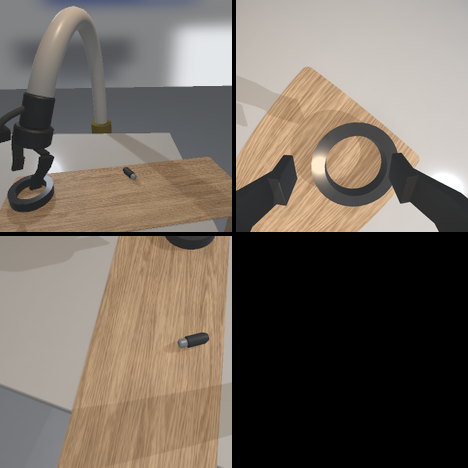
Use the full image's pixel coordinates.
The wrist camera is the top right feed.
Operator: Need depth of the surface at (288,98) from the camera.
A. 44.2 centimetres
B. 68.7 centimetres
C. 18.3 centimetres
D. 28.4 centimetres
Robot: C.
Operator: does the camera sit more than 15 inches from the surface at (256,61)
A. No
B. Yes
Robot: A.
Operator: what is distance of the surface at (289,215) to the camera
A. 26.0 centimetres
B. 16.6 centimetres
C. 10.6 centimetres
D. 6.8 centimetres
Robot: B.
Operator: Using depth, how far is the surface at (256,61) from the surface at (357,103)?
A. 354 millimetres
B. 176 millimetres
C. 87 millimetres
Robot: B.
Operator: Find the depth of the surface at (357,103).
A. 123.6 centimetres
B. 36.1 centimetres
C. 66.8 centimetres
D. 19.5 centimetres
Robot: D.
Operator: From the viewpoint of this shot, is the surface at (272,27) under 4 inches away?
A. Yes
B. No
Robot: B.
